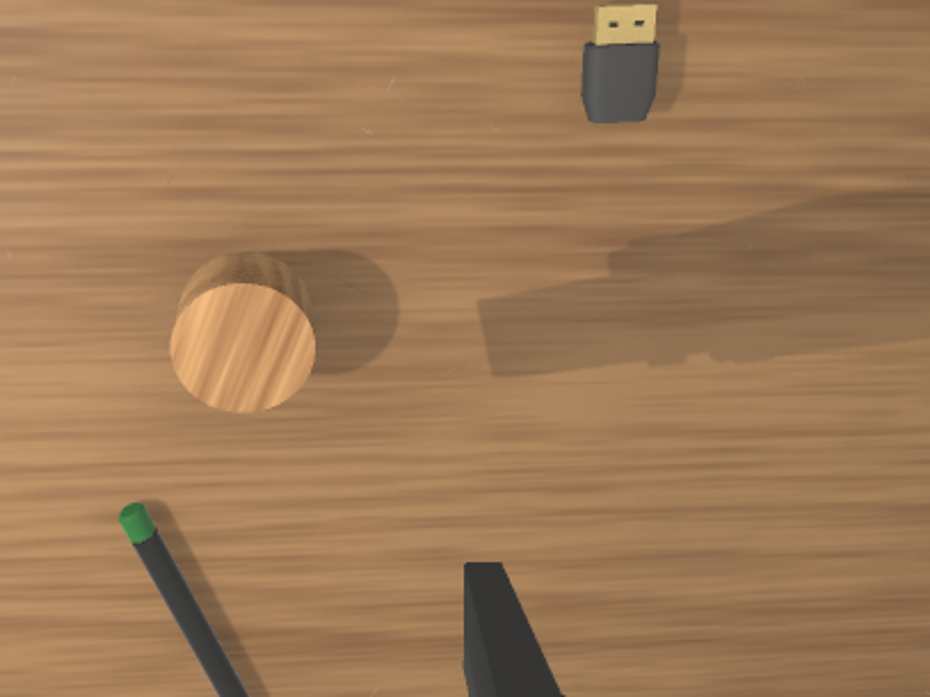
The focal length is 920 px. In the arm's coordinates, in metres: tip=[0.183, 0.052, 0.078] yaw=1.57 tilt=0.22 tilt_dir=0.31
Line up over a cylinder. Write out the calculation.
Cylinder: pixel (243, 332)
Where the gripper would land: (217, 363)
Gap right in the image ~ 0.006 m
Gap up in the image ~ 0.008 m
Image right, in the arm's axes = (cos(yaw), sin(yaw)) = (cos(1.57), sin(1.57)) = (0.001, 1.000)
Image up, in the arm's axes = (-sin(yaw), cos(yaw)) = (-1.000, 0.001)
Move = gap right * image right + gap up * image up = 0.006 * (0.001, 1.000) + 0.008 * (-1.000, 0.001) = (-0.008, 0.006) m
Goal = tip + move = (0.183, 0.052) + (-0.008, 0.006) = (0.175, 0.058) m
Length of the move = sqrt((-0.008)**2 + 0.006**2) = 0.010 m
Already lined up (within 0.02 m)? 0.010 < 0.02, so yes
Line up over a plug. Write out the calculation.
Plug: pixel (620, 65)
Where the gripper would land: (217, 363)
Gap right in the image ~ 0.098 m
Gap up in the image ~ 0.068 m
Image right, in the arm's axes = (cos(yaw), sin(yaw)) = (cos(1.57), sin(1.57)) = (0.001, 1.000)
Image up, in the arm's axes = (-sin(yaw), cos(yaw)) = (-1.000, 0.001)
Move = gap right * image right + gap up * image up = 0.098 * (0.001, 1.000) + 0.068 * (-1.000, 0.001) = (-0.068, 0.098) m
Goal = tip + move = (0.183, 0.052) + (-0.068, 0.098) = (0.115, 0.150) m
Length of the move = sqrt((-0.068)**2 + 0.098**2) = 0.119 m
Already lined up (within 0.02 m)? 0.119 >= 0.02, so no
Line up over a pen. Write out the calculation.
Pen: pixel (188, 613)
Where the gripper would land: (217, 363)
Gap right in the image ~ -0.015 m
Gap up in the image ~ -0.087 m
Image right, in the arm's axes = (cos(yaw), sin(yaw)) = (cos(1.57), sin(1.57)) = (0.001, 1.000)
Image up, in the arm's axes = (-sin(yaw), cos(yaw)) = (-1.000, 0.001)
Move = gap right * image right + gap up * image up = -0.015 * (0.001, 1.000) + (-0.087) * (-1.000, 0.001) = (0.087, -0.015) m
Goal = tip + move = (0.183, 0.052) + (0.087, -0.015) = (0.270, 0.037) m
Length of the move = sqrt(0.087**2 + (-0.015)**2) = 0.088 m
Already lined up (within 0.02 m)? 0.088 >= 0.02, so no
